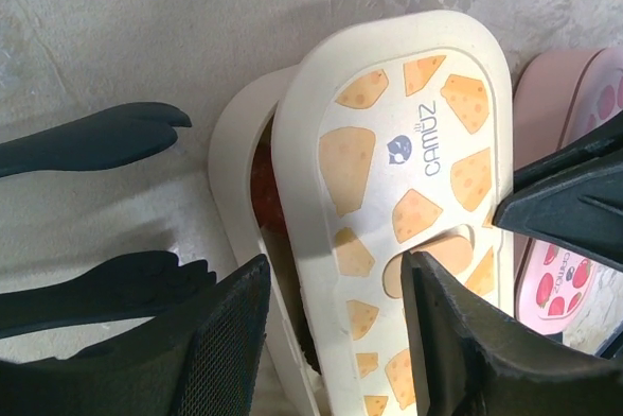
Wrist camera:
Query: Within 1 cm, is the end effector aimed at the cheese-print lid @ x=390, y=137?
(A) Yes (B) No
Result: B
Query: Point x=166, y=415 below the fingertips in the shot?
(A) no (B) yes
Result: B
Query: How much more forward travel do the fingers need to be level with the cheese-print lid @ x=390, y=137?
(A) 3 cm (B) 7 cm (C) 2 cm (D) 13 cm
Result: A
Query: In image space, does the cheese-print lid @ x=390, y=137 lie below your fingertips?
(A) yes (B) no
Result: B
